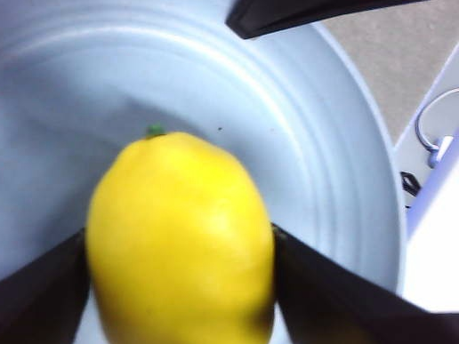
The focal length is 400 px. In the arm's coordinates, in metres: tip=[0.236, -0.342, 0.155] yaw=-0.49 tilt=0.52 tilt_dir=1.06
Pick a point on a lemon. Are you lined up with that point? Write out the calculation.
Lemon: at (179, 249)
Spot straight below the gripper: (180, 237)
Error right in the picture: about -0.001 m
Error up in the picture: about -0.002 m
Picture right, in the arm's axes = (cos(yaw), sin(yaw)) = (cos(-0.49), sin(-0.49)) = (0.882, -0.471)
Picture up, in the arm's axes = (-sin(yaw), cos(yaw)) = (0.471, 0.882)
Move = error right * picture right + error up * picture up = -0.001 * (0.882, -0.471) + (-0.002) * (0.471, 0.882) = (-0.002, -0.001) m
Goal = tip + move = (0.236, -0.342) + (-0.002, -0.001) = (0.234, -0.343) m
Length of the move = sqrt((-0.002)^2 + (-0.001)^2) = 0.002 m
Lined up (within 0.02 m)? 0.002 < 0.02, so yes
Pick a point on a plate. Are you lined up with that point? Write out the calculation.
Plate: at (15, 120)
Spot straight below the gripper: (180, 237)
Error right in the picture: about -0.067 m
Error up in the picture: about 0.046 m
Picture right, in the arm's axes = (cos(yaw), sin(yaw)) = (cos(-0.49), sin(-0.49)) = (0.882, -0.471)
Picture up, in the arm's axes = (-sin(yaw), cos(yaw)) = (0.471, 0.882)
Move = error right * picture right + error up * picture up = -0.067 * (0.882, -0.471) + 0.046 * (0.471, 0.882) = (-0.037, 0.072) m
Goal = tip + move = (0.236, -0.342) + (-0.037, 0.072) = (0.199, -0.270) m
Length of the move = sqrt((-0.037)^2 + 0.072^2) = 0.081 m
Lined up (within 0.02 m)? 0.081 >= 0.02, so no
